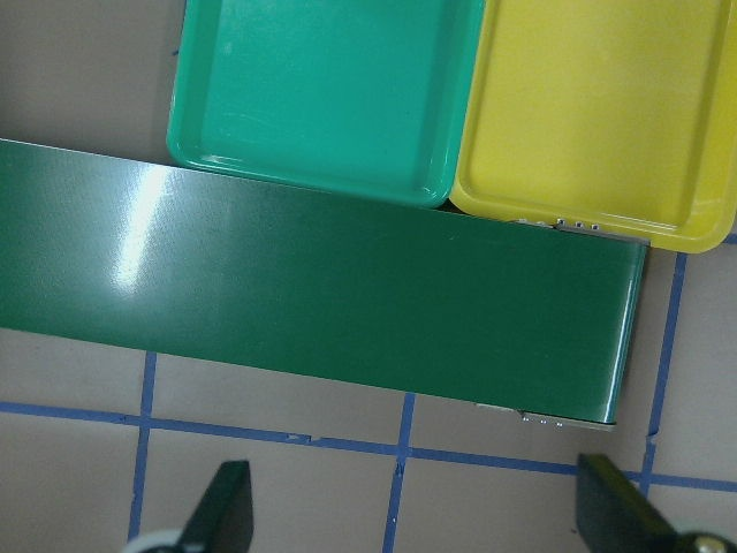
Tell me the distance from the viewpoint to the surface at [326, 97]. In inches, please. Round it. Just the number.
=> 19
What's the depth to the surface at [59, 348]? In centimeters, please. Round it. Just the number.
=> 50
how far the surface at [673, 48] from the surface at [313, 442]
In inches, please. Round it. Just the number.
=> 19
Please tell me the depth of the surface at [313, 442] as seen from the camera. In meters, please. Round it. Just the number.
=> 0.51
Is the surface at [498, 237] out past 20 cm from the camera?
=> yes
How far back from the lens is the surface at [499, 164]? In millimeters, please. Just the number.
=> 492
